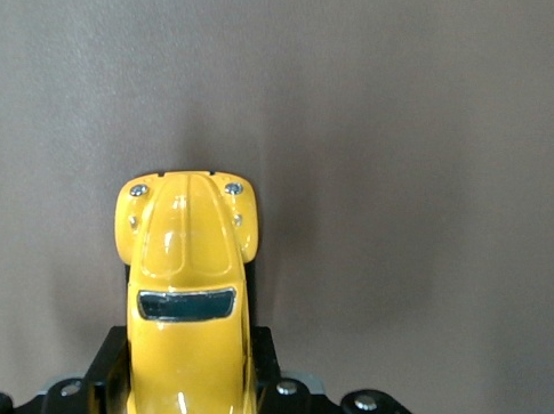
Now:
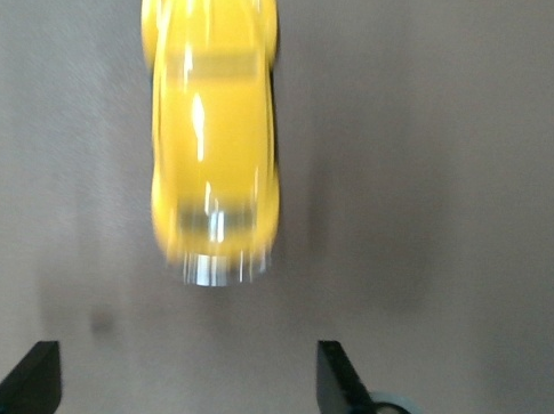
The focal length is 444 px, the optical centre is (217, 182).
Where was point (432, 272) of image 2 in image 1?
[423, 355]
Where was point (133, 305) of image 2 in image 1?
hidden
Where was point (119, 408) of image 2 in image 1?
out of view
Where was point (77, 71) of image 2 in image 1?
[48, 129]
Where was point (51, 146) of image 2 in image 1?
[19, 209]
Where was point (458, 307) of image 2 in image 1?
[449, 392]
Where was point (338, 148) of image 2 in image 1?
[330, 223]
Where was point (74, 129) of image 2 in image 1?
[44, 192]
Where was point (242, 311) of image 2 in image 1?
hidden
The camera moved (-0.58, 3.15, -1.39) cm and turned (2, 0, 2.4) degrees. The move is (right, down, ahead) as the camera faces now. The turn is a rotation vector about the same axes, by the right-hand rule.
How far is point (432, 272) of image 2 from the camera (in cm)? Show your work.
Same point in image 1: (423, 355)
Lens distortion: small
Without the rotation = (423, 355) rotated by (-2, 0, -2.4) degrees = (433, 364)
Parallax in y = 364 - 272 = 92 px
Pixels from centre = 364 - 182 = 182 px
Depth = (focal length · move down - pixels from centre · move ahead) / parallax = (444 · 3.15 - 182 · (-1.39)) / 92 = (1398.6 - (-252.98)) / 92 = 1651.58 / 92 = 18.0 cm
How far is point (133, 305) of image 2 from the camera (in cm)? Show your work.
Same point in image 1: hidden, so can't triangulate
Estimated depth ≈ 17.4 cm
